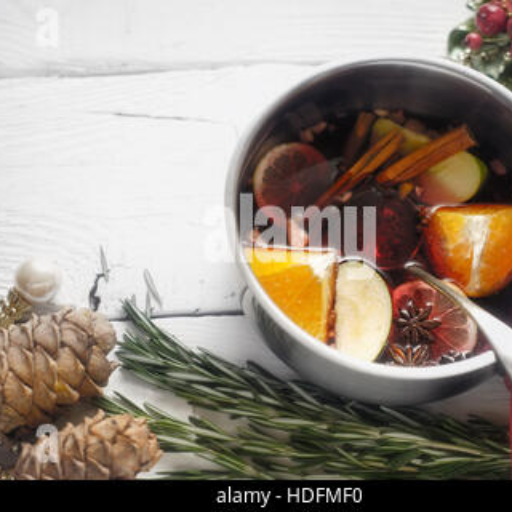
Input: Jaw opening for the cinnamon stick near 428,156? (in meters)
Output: 0.012 meters
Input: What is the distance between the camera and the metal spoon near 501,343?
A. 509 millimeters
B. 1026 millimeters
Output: A
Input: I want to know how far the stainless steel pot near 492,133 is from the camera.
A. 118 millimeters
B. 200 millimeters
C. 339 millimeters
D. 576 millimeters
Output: D
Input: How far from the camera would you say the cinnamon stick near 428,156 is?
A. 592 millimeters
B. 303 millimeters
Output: A
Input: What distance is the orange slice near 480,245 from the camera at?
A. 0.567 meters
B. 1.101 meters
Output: A
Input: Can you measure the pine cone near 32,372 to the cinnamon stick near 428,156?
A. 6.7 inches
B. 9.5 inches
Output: B
